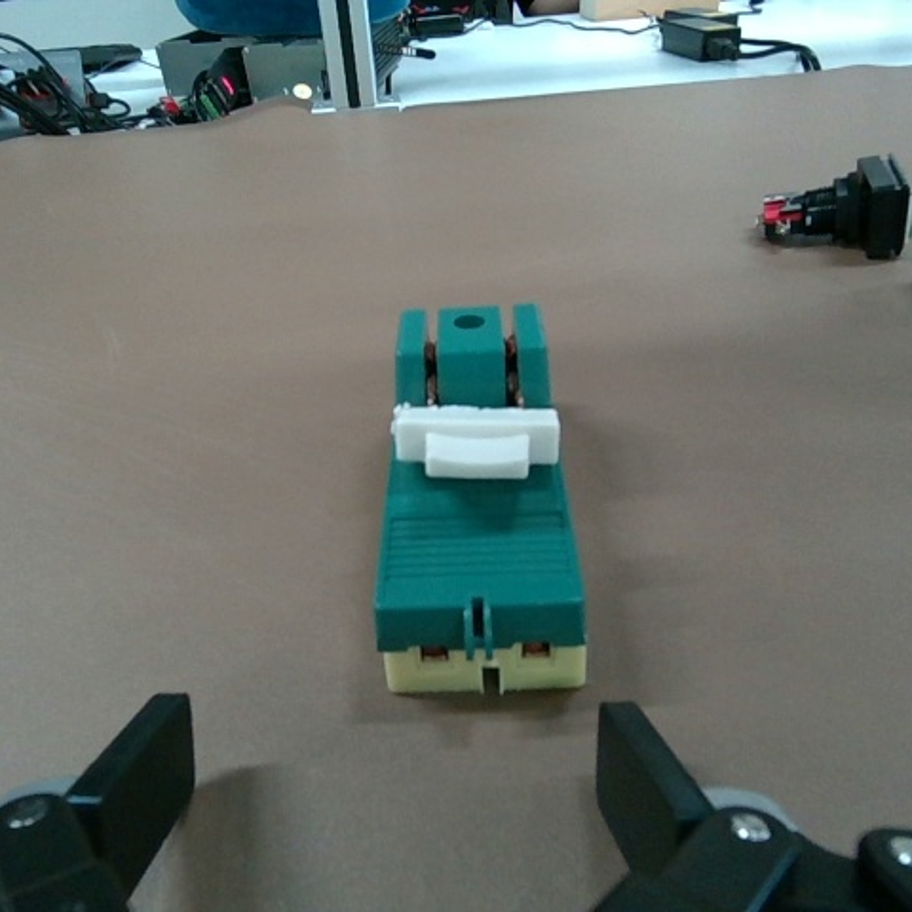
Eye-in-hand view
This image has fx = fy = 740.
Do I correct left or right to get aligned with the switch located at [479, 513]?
right
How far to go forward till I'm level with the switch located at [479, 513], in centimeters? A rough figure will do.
1
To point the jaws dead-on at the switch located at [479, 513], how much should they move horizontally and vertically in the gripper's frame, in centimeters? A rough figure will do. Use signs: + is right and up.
2, 5
